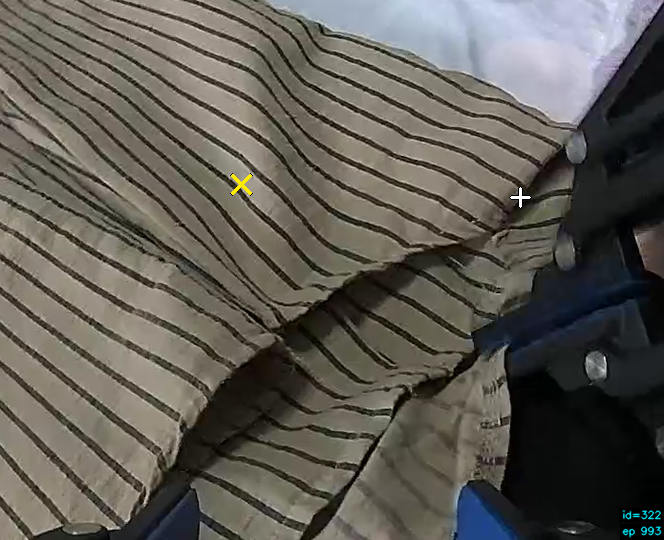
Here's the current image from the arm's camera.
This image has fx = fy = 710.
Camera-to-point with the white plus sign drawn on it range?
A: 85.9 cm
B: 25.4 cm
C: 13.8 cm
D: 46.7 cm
B: 25.4 cm
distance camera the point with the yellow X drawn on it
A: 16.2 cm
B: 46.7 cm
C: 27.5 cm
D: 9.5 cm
C: 27.5 cm
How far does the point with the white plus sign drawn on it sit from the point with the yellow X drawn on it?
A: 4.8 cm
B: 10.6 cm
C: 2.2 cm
B: 10.6 cm
